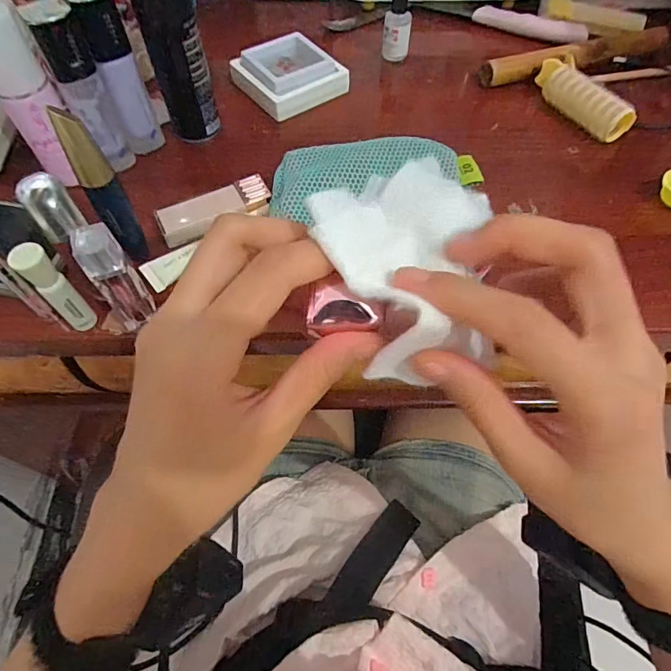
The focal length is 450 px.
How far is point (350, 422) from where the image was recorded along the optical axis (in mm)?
578

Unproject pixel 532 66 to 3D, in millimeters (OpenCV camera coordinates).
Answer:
(197, -269, 453)

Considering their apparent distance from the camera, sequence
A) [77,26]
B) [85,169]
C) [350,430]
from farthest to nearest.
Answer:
1. [350,430]
2. [77,26]
3. [85,169]

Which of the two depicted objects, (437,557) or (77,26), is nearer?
(77,26)

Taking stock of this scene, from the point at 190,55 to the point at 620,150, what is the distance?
385 mm

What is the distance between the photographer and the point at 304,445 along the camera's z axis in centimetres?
49.7

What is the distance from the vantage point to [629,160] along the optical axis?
409 mm

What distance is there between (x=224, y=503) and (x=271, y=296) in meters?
0.083

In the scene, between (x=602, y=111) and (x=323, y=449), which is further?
(x=323, y=449)

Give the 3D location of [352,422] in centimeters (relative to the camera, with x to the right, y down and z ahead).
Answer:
(2.2, 11.2, 58.3)

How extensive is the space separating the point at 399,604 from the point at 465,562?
0.074m

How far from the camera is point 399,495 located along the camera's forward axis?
457 millimetres

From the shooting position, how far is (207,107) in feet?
1.314

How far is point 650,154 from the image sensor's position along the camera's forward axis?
408 mm

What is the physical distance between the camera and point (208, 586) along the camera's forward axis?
0.250 metres

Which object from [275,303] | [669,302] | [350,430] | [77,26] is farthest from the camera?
[350,430]

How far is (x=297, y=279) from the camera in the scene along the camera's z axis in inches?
6.11

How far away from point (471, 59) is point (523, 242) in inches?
17.53

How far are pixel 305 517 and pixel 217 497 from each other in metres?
0.273

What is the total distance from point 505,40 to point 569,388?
0.507m

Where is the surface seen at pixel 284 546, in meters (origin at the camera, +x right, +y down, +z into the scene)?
(-0.046, 0.190, 0.408)

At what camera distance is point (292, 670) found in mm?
300

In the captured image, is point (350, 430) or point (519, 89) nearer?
point (519, 89)
